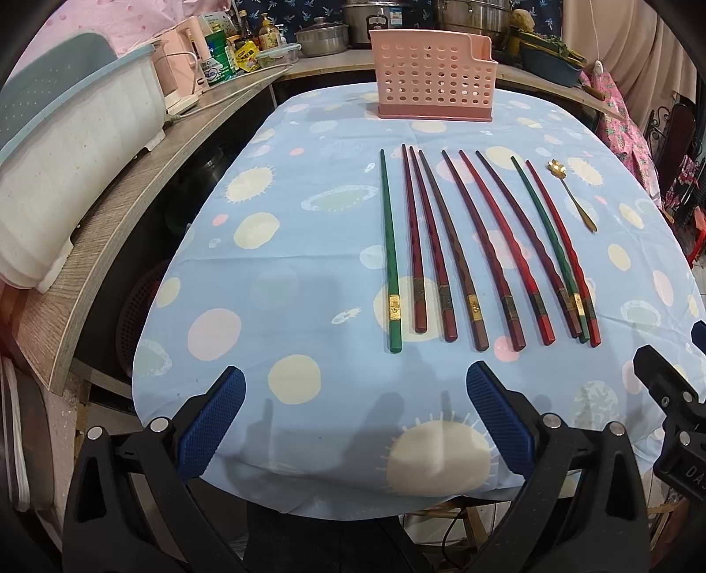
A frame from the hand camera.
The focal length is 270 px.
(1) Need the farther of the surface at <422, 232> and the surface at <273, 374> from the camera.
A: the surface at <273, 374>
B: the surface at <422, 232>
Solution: B
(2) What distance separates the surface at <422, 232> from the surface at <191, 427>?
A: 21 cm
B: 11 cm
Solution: A
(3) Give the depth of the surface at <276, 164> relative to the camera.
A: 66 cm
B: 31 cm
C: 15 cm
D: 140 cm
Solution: B
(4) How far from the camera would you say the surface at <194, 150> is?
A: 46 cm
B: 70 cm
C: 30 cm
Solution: C
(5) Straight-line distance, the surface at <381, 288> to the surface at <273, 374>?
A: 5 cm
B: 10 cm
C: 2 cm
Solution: B
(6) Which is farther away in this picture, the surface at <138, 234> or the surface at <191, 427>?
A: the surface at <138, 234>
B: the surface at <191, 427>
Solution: A
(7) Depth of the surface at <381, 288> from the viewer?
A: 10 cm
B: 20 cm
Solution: B
